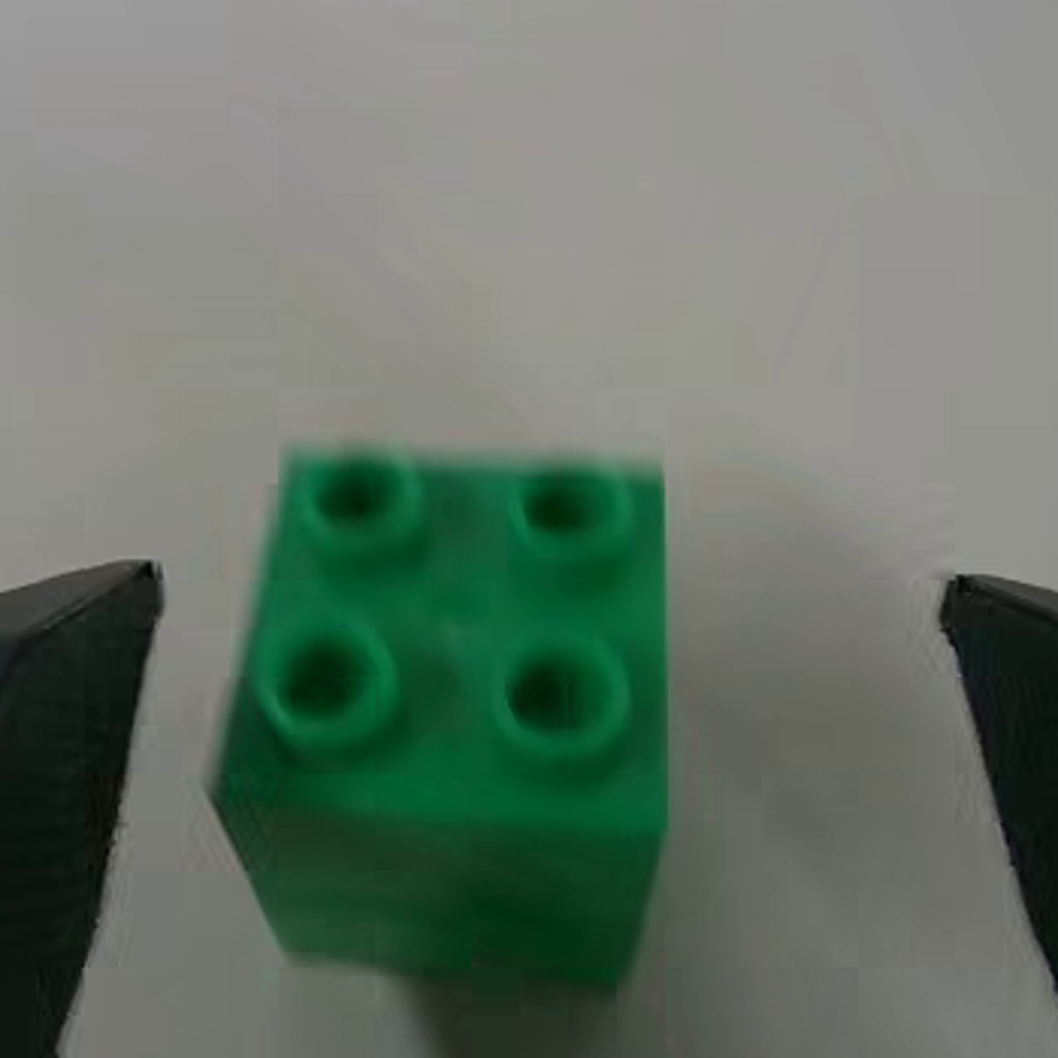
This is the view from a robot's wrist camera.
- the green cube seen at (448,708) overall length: 4.7 centimetres.
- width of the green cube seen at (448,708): 3.3 centimetres.
